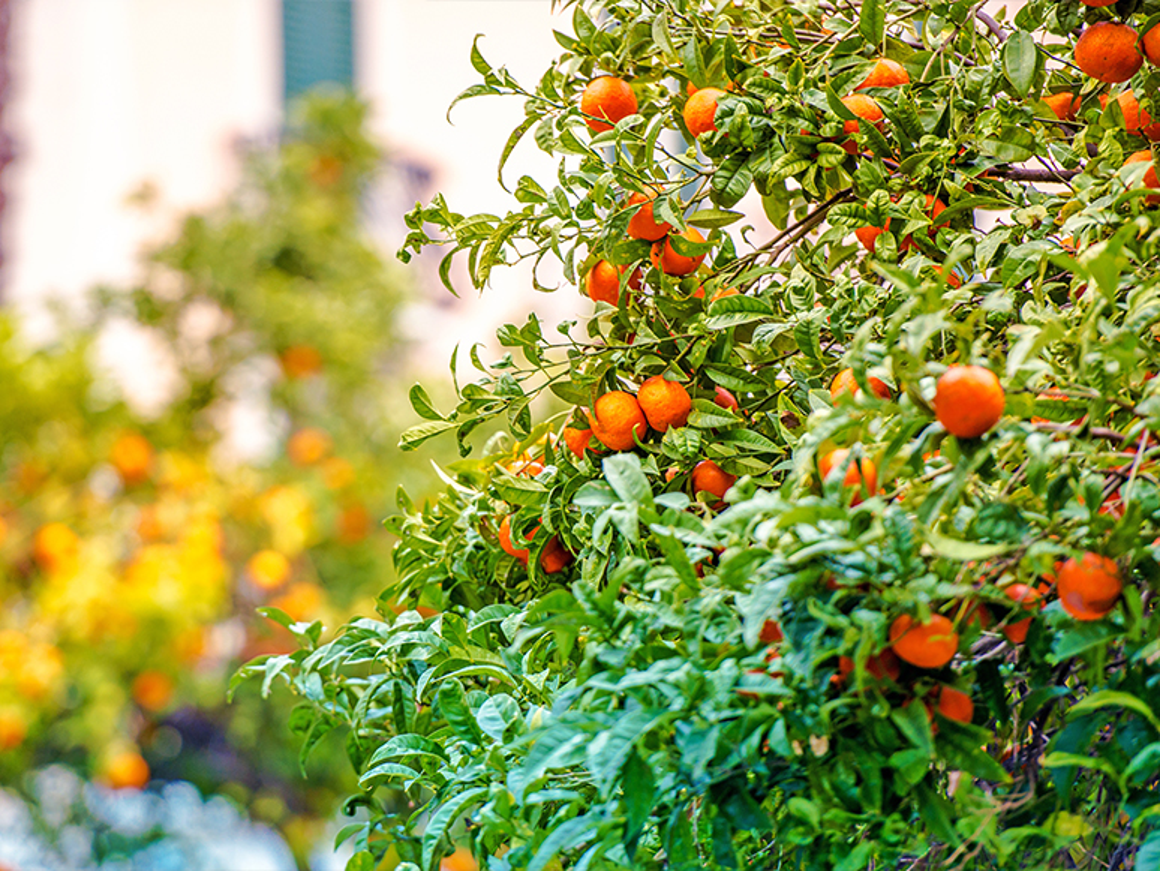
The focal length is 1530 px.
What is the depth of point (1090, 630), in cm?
150.2
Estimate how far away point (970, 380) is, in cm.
147.9
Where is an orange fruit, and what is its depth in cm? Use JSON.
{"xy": [968, 401], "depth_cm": 147.7}
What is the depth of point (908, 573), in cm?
150.2
